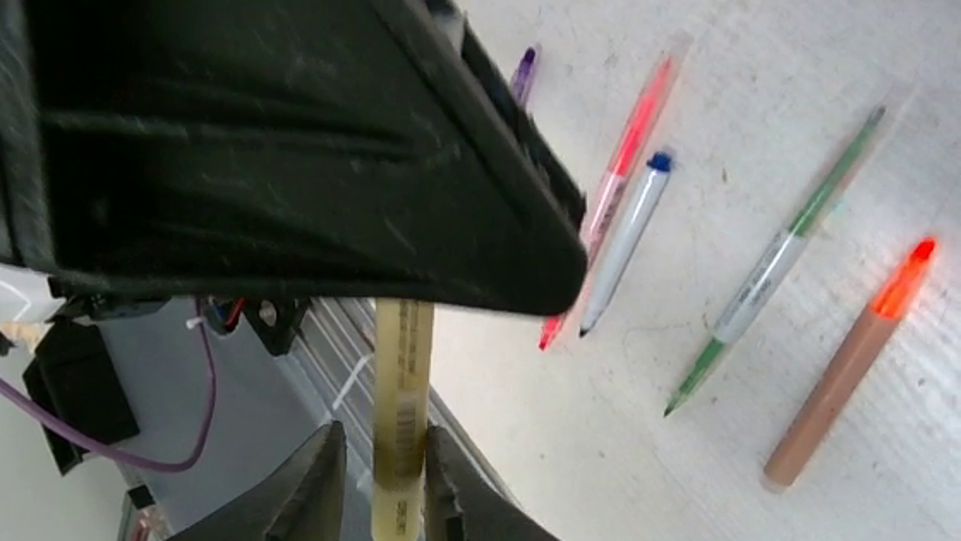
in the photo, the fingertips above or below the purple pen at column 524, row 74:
Below.
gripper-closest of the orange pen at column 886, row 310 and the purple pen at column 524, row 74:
The orange pen.
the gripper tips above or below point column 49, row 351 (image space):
Below.
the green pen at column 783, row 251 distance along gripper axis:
3.8 inches.
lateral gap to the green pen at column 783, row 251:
Right 5.3 inches.
